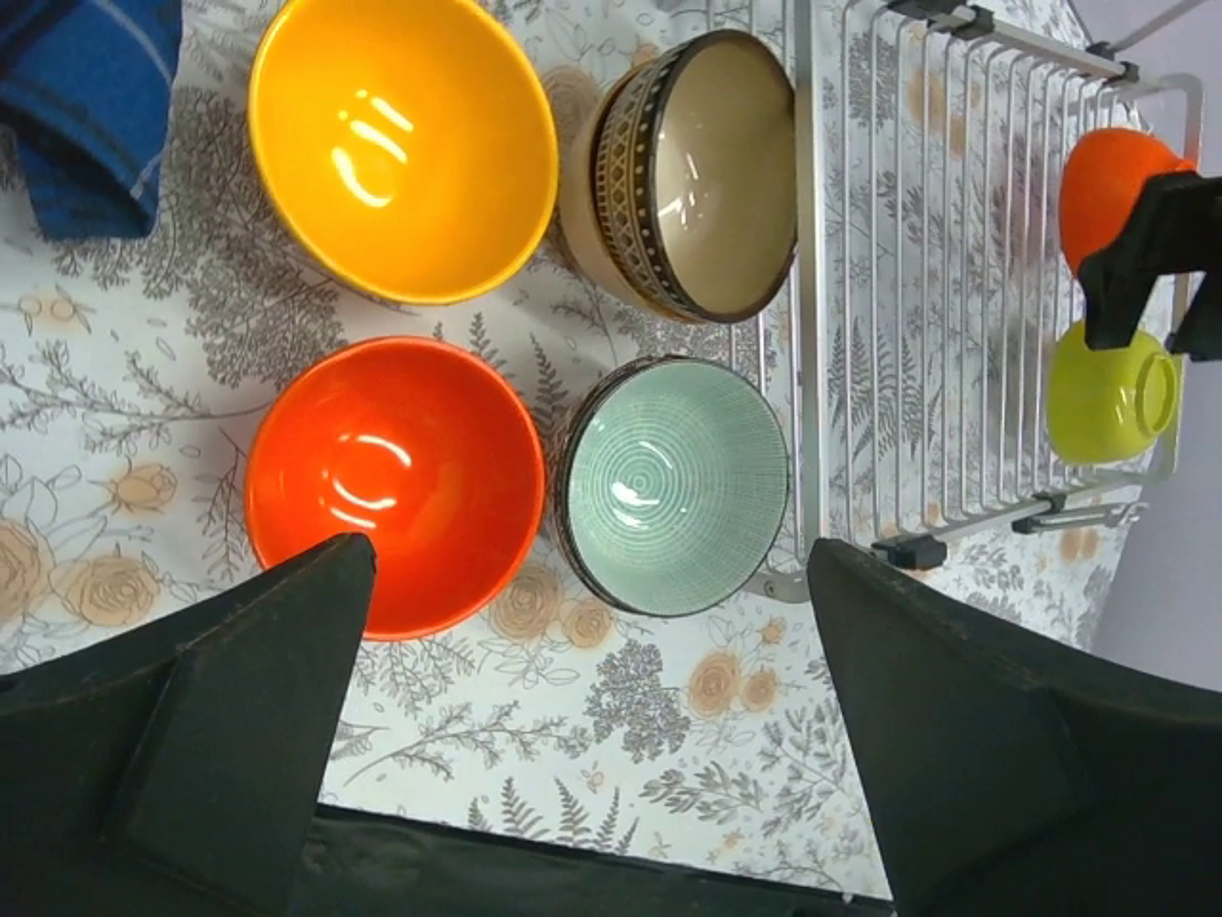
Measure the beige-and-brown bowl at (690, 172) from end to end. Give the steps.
Actual size ≈ 10.1 cm
Endpoints: (695, 39), (695, 318)
Size in pixels = 318 - 39 = 279 px
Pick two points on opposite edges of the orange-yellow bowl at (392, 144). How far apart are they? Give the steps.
Actual size ≈ 11.0 cm
Endpoints: (254, 152), (558, 152)
Size in pixels = 558 - 254 = 304 px
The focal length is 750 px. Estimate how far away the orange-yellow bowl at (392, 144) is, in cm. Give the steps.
Distance from the camera = focal length × actual size / size in pixels = 750 × 11.0 / 304 = 27.1 cm
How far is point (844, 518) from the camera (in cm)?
50.1
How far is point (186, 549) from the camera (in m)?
0.285
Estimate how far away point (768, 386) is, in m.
0.448
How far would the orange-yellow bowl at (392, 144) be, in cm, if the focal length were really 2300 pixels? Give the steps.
Distance from the camera = focal length × actual size / size in pixels = 2300 × 11.0 / 304 = 83.2 cm
